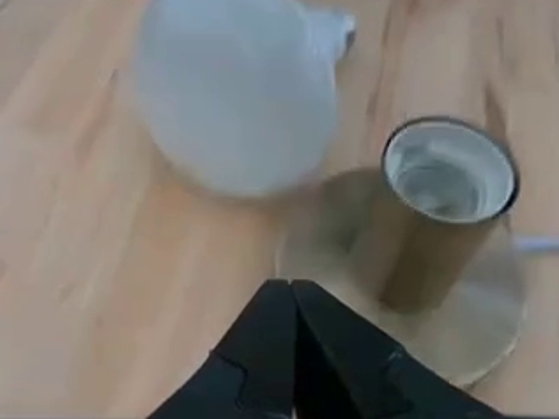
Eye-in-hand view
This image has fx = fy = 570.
estimated 3D distance, the socket at (443, 214) to the surface at (250, 91):
0.089 m
distance the surface at (101, 80) to the surface at (36, 170):
0.064 m
the surface at (36, 170) depth value:
0.259 m
